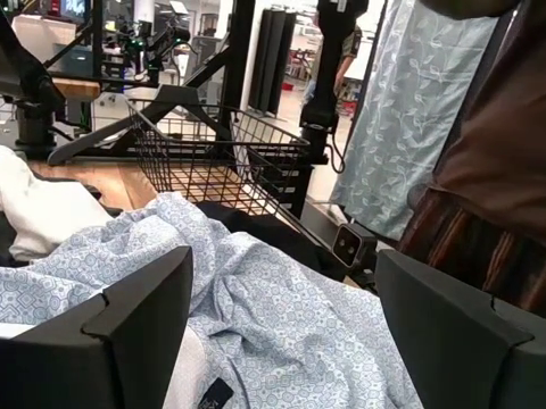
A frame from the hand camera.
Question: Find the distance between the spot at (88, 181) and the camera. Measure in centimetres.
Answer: Approximately 66.3 centimetres.

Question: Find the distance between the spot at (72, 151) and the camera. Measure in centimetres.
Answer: Approximately 72.9 centimetres.

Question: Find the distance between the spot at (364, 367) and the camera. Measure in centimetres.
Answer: Approximately 25.5 centimetres.

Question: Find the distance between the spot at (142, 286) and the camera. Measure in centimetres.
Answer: Approximately 7.7 centimetres.

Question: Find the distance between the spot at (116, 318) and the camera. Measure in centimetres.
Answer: Approximately 6.3 centimetres.

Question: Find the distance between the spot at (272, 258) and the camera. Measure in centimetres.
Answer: Approximately 34.1 centimetres.

